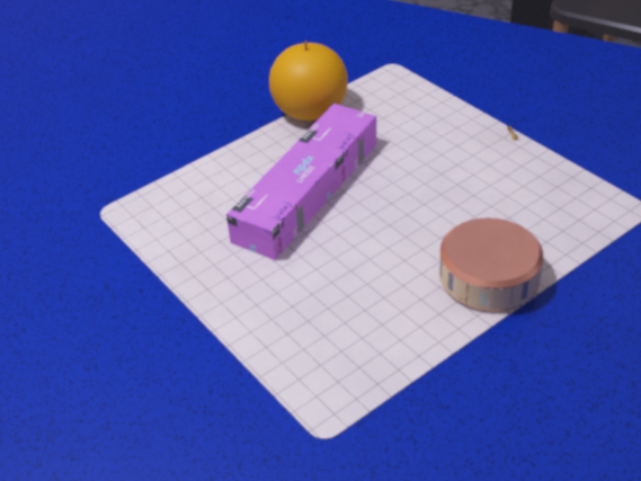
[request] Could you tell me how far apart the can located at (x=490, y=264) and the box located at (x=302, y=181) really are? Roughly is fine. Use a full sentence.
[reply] The 3D distance between the can located at (x=490, y=264) and the box located at (x=302, y=181) comes to 19 centimeters.
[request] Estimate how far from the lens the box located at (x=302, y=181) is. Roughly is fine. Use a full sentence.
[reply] The box located at (x=302, y=181) is at a depth of 86 centimeters.
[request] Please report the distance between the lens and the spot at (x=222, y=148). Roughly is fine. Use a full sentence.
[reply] The distance from the camera to the spot at (x=222, y=148) is 96 centimeters.
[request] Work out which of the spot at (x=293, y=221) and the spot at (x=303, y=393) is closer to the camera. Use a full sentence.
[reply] When the spot at (x=293, y=221) and the spot at (x=303, y=393) are compared by distance to the camera, the closer is the spot at (x=303, y=393).
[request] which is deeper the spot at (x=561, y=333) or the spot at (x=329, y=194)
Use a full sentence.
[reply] Of the pair the spot at (x=561, y=333) and the spot at (x=329, y=194), the one farther out is the spot at (x=329, y=194).
